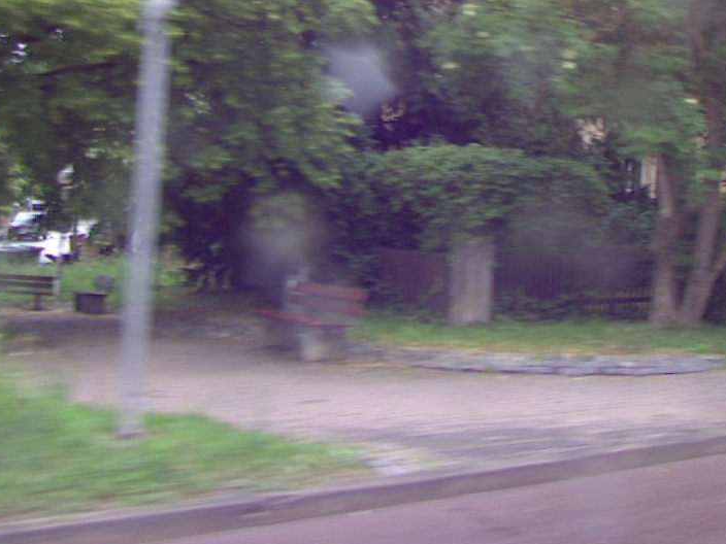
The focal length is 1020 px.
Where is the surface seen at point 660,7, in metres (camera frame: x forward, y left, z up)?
(9.13, -2.75, 2.34)

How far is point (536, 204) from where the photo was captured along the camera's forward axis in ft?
44.7

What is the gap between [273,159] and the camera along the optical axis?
14.2 metres

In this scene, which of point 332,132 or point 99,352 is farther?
point 332,132

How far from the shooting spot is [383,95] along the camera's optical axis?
18.3 m

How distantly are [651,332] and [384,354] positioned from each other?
268 cm

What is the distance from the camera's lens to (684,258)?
1381cm

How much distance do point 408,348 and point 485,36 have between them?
3158 millimetres

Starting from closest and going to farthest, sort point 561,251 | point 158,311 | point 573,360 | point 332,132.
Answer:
point 573,360 → point 561,251 → point 332,132 → point 158,311

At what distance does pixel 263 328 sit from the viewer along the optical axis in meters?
11.8

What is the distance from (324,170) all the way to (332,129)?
76 cm

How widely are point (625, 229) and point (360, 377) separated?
926 cm

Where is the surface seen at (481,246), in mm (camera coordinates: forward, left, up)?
(12754, -1499, 304)

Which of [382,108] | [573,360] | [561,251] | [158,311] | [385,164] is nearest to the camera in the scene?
[573,360]

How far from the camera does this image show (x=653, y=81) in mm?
9719

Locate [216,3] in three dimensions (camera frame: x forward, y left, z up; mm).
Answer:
(12498, 1825, 3207)

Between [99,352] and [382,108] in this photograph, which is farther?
[382,108]

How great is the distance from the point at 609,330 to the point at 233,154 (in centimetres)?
594

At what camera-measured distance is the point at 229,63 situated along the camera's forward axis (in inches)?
528

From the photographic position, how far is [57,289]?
2346cm

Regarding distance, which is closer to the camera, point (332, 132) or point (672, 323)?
point (672, 323)

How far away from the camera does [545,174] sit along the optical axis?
13611 mm

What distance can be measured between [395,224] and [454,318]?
311 centimetres
